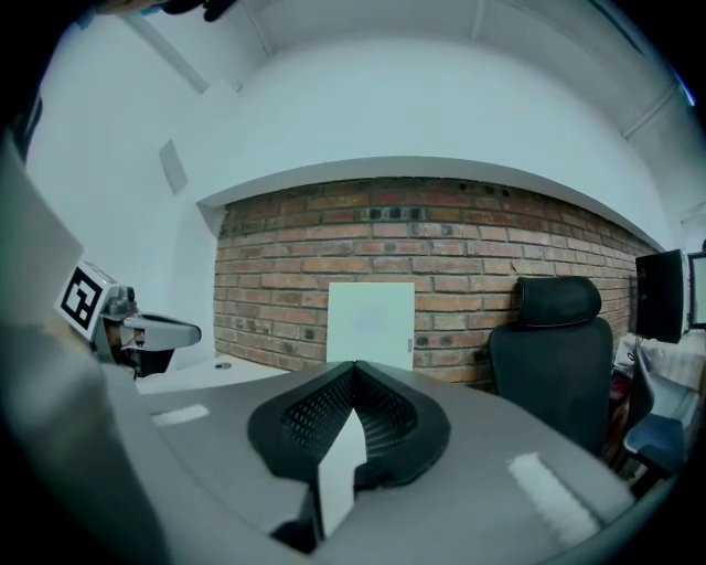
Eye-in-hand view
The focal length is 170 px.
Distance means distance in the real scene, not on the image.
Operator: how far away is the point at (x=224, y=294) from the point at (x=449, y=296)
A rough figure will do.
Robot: around 0.87 meters
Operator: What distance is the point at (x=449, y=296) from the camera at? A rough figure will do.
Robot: around 0.48 meters
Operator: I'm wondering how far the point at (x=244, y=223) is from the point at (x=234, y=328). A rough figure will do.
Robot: around 0.45 meters
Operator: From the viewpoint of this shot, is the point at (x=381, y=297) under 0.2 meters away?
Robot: nope
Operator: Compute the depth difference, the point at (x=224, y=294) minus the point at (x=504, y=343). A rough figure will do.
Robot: around 0.26 meters
